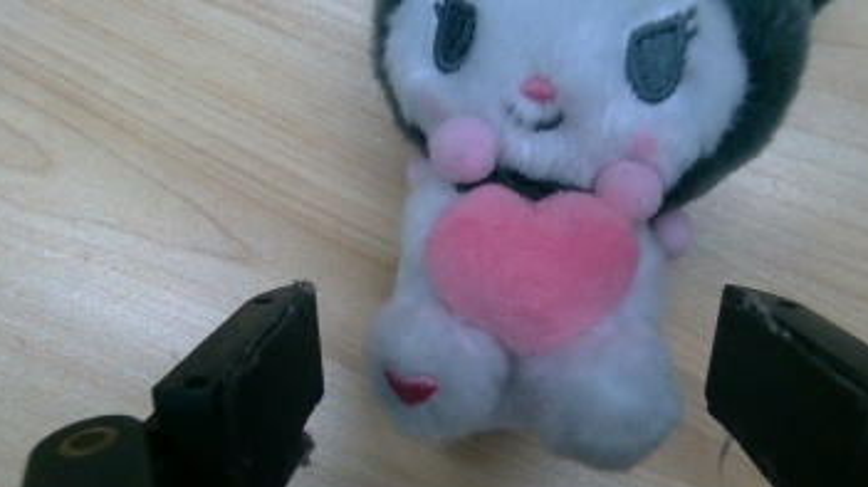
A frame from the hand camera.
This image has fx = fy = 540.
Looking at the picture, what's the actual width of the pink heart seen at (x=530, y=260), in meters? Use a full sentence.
A grasp on the pink heart seen at (x=530, y=260) requires a jaw opening of about 0.027 meters.

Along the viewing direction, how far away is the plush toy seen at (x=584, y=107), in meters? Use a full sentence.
The distance between the lens and the plush toy seen at (x=584, y=107) is 0.076 meters.

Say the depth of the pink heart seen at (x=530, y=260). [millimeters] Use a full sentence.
The depth of the pink heart seen at (x=530, y=260) is 75 millimeters.

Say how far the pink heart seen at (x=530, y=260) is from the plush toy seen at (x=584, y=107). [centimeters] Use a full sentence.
The distance of the pink heart seen at (x=530, y=260) from the plush toy seen at (x=584, y=107) is about 2.3 centimeters.

